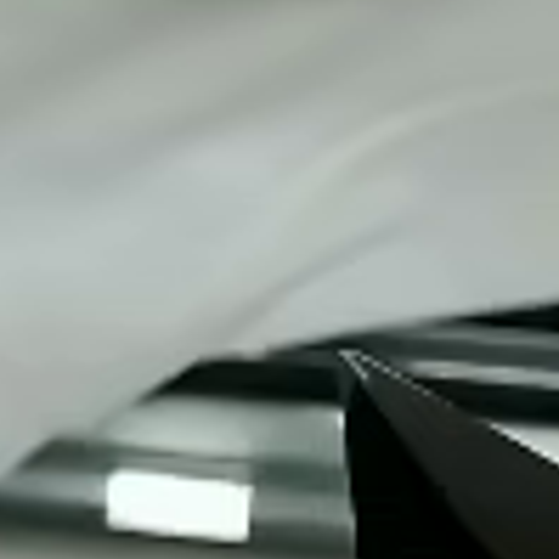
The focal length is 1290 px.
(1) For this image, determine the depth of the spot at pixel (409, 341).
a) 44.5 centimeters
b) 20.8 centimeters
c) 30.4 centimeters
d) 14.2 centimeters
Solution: c
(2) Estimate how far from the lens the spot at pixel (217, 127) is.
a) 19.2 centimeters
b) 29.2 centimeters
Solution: b
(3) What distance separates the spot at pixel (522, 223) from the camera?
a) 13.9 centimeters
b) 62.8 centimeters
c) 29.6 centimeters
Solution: c
